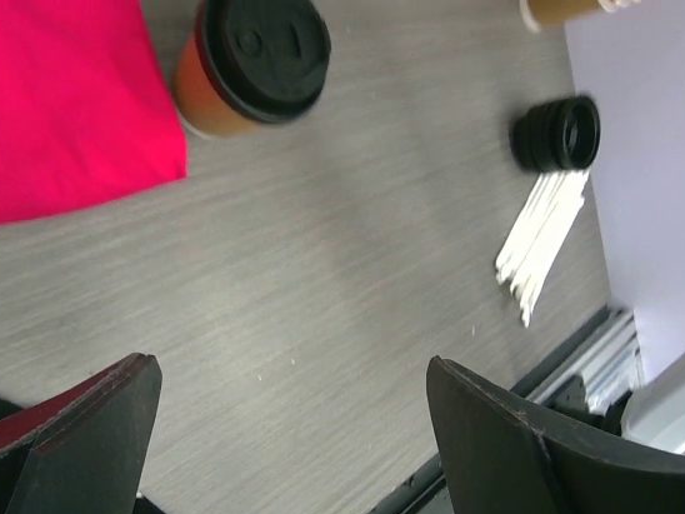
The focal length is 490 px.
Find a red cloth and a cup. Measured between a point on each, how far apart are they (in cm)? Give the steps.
Red cloth: pixel (39, 113), depth ≈ 28.7 cm
Cup: pixel (253, 68), depth ≈ 27.9 cm
Difference across the image ≈ 12.9 cm
Depth difference = 28.7 - 27.9 = 0.8 cm
Straight-line distance = sqrt(difference across the image^2 + depth difference^2) = sqrt(12.9^2 + 0.8^2) = 12.9 cm
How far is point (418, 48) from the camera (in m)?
0.51
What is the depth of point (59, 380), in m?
0.31
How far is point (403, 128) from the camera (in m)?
0.50
